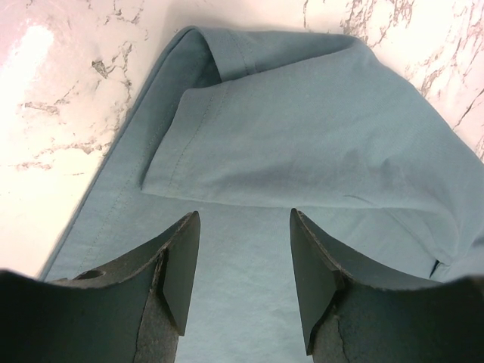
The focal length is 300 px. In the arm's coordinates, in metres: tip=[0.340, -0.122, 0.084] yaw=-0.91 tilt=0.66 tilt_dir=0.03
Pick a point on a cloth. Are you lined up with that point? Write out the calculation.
Cloth: at (251, 126)
Spot straight below the gripper: (203, 178)
Error right in the image ~ 0.037 m
Error up in the image ~ 0.033 m
Image right, in the arm's axes = (cos(yaw), sin(yaw)) = (cos(-0.91), sin(-0.91)) = (0.614, -0.790)
Image up, in the arm's axes = (-sin(yaw), cos(yaw)) = (0.790, 0.614)
Move = error right * image right + error up * image up = 0.037 * (0.614, -0.790) + 0.033 * (0.790, 0.614) = (0.049, -0.009) m
Target = tip + move = (0.340, -0.122) + (0.049, -0.009) = (0.389, -0.131) m
Distance to move = sqrt(0.049**2 + (-0.009)**2) = 0.050 m
Lined up (within 0.02 m)? 0.050 >= 0.02, so no
